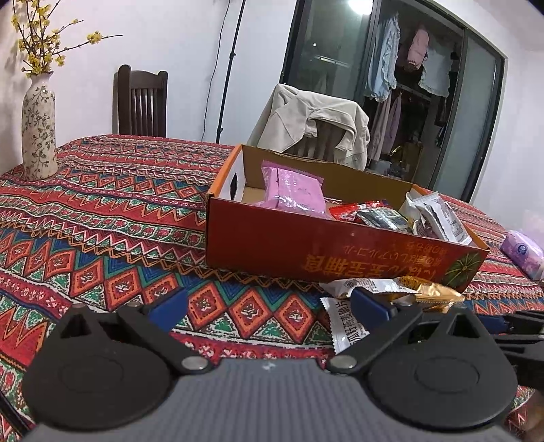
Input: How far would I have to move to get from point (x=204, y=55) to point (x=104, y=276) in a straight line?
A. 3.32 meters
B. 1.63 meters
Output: B.
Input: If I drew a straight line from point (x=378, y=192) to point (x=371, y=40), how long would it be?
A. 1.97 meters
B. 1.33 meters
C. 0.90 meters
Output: A.
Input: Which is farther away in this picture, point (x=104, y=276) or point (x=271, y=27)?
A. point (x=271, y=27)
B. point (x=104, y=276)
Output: A.
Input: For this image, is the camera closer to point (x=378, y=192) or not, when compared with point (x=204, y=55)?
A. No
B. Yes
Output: B.
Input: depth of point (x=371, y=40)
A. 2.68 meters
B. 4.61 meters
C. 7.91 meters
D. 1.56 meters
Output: D.
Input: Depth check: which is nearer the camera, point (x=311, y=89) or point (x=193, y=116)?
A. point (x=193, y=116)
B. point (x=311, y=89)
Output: A.
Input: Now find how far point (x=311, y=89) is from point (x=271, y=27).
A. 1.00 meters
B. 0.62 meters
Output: B.
